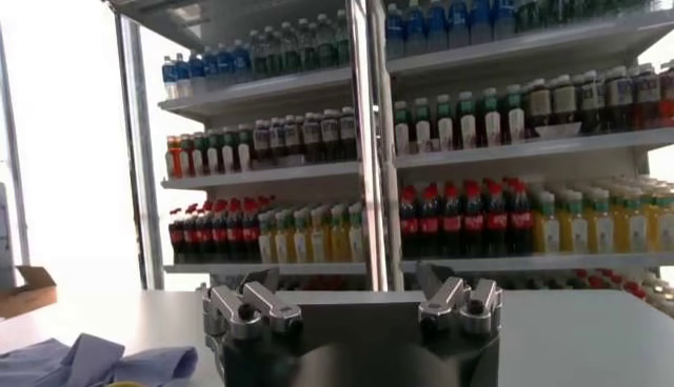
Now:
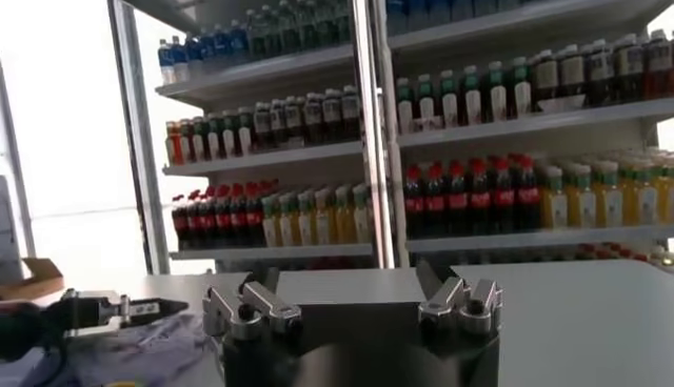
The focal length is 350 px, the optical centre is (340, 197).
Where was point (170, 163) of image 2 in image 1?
[169, 176]
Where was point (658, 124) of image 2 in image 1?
[649, 153]
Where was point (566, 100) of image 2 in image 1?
[560, 127]
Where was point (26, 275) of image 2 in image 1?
[19, 282]
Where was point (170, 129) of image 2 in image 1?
[170, 143]
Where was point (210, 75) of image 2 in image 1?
[212, 91]
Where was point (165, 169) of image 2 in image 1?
[164, 183]
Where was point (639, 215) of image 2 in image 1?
[630, 242]
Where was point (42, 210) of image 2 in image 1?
[40, 220]
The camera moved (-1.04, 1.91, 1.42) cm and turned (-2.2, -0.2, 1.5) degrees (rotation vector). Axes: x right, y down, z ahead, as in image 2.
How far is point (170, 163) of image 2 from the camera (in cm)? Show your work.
Same point in image 1: (169, 176)
Lens distortion: small
Without the rotation = (169, 176) rotated by (2.2, 0.2, -1.5) degrees = (169, 167)
Shift in y = 167 − 163 = 4 px, too small to triangulate
Depth by eye ≈ 148.9 cm
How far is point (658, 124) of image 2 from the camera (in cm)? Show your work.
Same point in image 1: (649, 153)
Lens distortion: small
Without the rotation = (649, 153) rotated by (2.2, 0.2, -1.5) degrees = (652, 131)
Shift in y = 131 − 124 = 7 px, too small to triangulate
Depth by eye ≈ 123.3 cm
